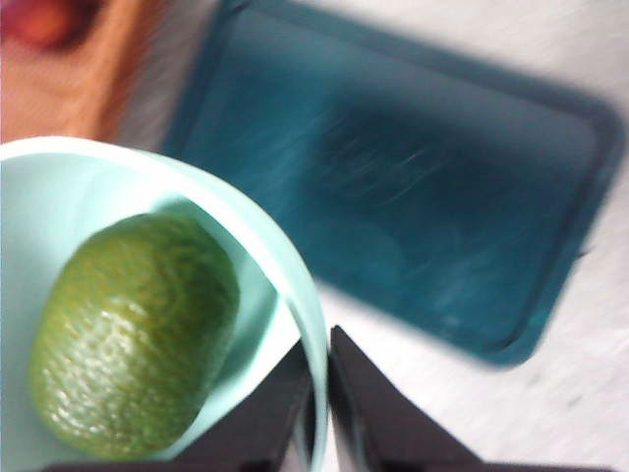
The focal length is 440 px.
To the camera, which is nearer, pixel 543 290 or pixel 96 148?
pixel 96 148

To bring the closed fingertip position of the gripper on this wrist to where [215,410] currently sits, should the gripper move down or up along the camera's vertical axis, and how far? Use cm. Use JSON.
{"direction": "down", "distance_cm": 2.9}

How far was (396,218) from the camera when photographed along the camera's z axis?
0.891 feet

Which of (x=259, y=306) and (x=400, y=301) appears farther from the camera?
(x=400, y=301)

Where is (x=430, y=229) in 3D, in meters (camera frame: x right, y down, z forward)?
(0.066, -0.003, 0.267)

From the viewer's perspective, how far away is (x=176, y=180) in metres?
0.083

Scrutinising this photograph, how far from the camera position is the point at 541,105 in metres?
0.254

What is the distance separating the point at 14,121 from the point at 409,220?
0.288m

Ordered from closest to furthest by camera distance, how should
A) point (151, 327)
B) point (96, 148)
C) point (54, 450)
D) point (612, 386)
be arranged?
point (96, 148) → point (151, 327) → point (54, 450) → point (612, 386)

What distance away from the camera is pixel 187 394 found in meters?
0.118

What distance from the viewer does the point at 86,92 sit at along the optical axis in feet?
0.815

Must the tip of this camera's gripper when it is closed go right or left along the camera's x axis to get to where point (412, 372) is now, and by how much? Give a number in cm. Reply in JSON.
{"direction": "right", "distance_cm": 5.4}

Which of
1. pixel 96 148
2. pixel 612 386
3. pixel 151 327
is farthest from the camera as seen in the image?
pixel 612 386

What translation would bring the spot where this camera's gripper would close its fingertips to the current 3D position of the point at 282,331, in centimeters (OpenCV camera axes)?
(-1.3, 0.1, 1.6)

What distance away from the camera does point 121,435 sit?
113 millimetres

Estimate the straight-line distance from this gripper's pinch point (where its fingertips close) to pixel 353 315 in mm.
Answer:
159

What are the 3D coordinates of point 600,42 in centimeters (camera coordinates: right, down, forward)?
(15.8, -10.9, 25.2)

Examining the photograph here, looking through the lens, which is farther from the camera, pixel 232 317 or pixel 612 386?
pixel 612 386

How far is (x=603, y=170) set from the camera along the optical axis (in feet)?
0.804

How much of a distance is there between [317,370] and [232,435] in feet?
0.088

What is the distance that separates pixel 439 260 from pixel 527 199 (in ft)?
0.197

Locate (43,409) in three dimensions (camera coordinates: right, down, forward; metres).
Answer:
(-0.073, 0.046, 0.117)

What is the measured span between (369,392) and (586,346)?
22.2cm

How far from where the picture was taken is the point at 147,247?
0.112 m

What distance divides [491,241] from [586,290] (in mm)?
58

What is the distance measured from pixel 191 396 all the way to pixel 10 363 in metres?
0.063

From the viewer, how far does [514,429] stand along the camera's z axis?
26.1cm
